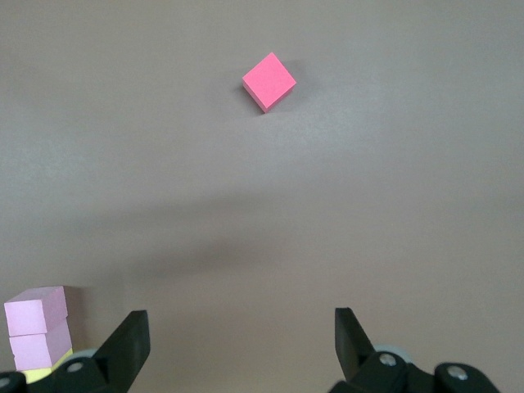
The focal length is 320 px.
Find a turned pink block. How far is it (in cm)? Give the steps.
Location: (35, 351)
Endpoints: (37, 334), (48, 367)
Size in pixels = √((48 - 37)² + (367 - 334)²) = 35 px
Physical size ≈ 5.9 cm
Distance = focal length × physical size / size in pixels = 320 × 5.9 / 35 = 53.9 cm
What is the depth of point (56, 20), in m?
0.512
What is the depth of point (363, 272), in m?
0.576
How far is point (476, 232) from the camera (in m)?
0.565
